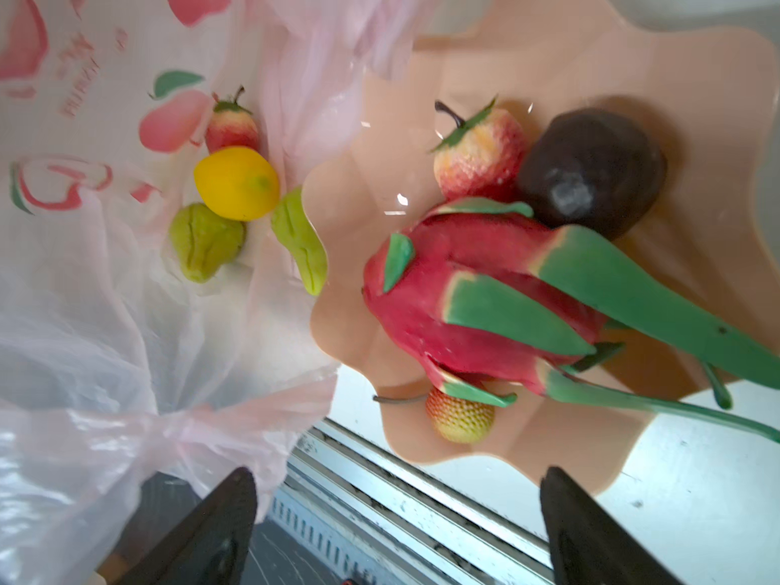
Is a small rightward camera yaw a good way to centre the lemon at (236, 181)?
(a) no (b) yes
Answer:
a
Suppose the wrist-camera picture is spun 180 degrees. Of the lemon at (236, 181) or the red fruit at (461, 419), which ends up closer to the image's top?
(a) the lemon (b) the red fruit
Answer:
b
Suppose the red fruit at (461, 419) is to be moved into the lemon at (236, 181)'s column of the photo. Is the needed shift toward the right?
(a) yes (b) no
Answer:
b
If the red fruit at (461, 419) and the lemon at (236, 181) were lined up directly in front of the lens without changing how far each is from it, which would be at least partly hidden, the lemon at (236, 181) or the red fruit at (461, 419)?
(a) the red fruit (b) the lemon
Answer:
b
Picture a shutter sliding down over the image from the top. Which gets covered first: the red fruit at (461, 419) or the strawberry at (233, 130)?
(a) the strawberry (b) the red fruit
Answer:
a
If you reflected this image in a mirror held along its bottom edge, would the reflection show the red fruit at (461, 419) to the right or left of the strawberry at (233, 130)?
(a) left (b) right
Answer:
b
